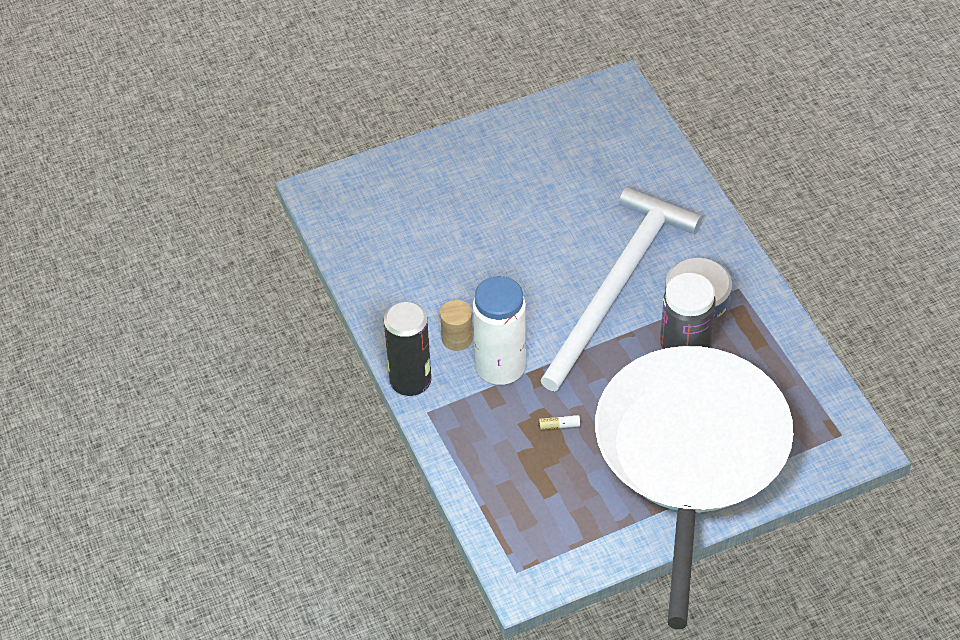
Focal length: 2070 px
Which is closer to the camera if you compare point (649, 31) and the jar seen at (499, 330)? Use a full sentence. Measured from the camera, the closer of point (649, 31) and the jar seen at (499, 330) is the jar seen at (499, 330).
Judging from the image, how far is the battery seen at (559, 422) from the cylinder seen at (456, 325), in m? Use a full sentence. The straight-line distance between the battery seen at (559, 422) and the cylinder seen at (456, 325) is 0.18 m.
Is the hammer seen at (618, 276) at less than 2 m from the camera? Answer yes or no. no
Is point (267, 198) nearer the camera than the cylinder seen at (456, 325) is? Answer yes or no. no
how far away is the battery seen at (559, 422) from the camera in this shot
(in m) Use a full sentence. By my estimate, the battery seen at (559, 422) is 2.56 m from the camera.
